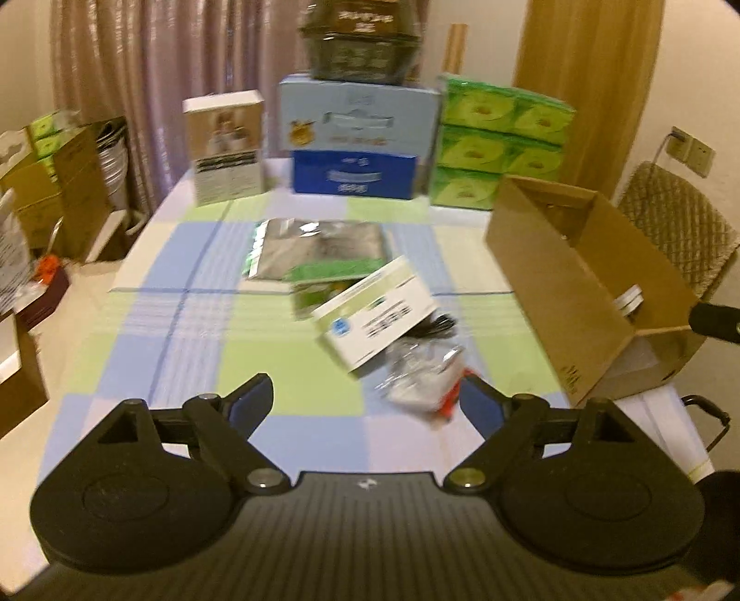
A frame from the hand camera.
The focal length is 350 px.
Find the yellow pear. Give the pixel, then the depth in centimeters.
I can't see the yellow pear here.

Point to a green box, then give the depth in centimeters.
(323, 277), 37.4 centimetres

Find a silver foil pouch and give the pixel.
(319, 247)

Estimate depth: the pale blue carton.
51.7 centimetres

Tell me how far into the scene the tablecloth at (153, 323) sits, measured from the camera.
35.6 centimetres

